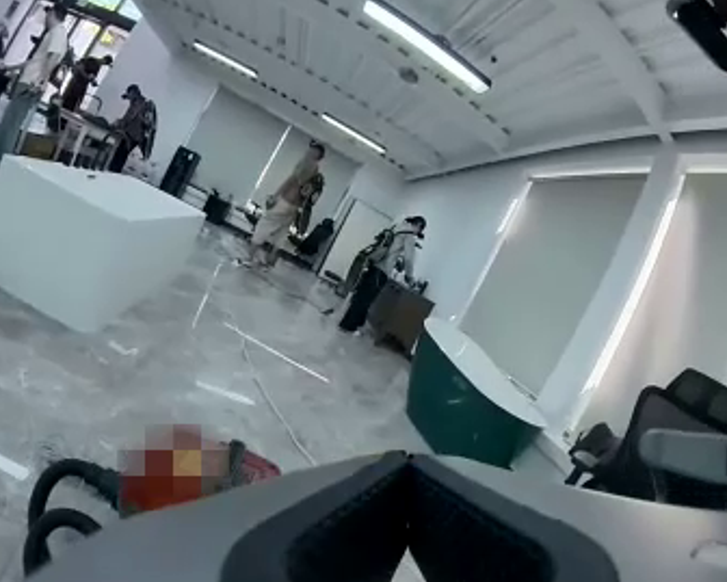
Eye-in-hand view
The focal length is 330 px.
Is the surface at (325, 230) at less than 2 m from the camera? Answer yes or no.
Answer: No
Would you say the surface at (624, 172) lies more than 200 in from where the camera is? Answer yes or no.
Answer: No
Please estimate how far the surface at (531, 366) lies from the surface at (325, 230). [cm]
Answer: Between the surface at (531, 366) and the surface at (325, 230), the distance is 344.3 cm.
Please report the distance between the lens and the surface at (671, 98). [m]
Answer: The estimated depth of the surface at (671, 98) from the camera is 1.508 m.
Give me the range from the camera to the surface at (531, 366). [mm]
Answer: From the lens, the surface at (531, 366) is about 2404 mm away.
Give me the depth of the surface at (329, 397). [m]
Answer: The surface at (329, 397) appears at a camera distance of 1.989 m.
